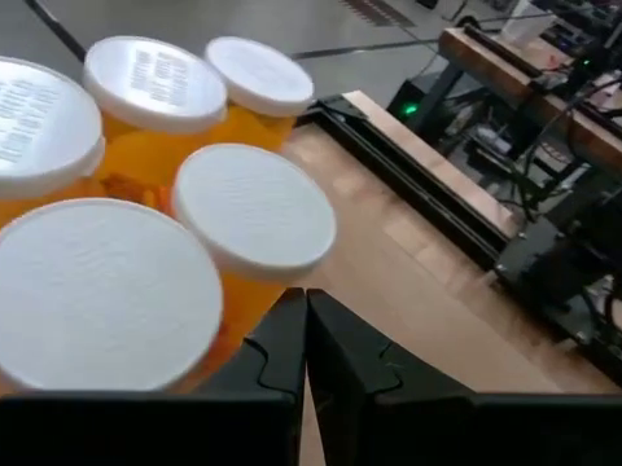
narrower than 20 mm, the white cap near (252, 205)? Answer yes or no. -> no
What distance separates the white cap near (252, 205) from the camera? -> The camera depth at the white cap near (252, 205) is 105 mm.
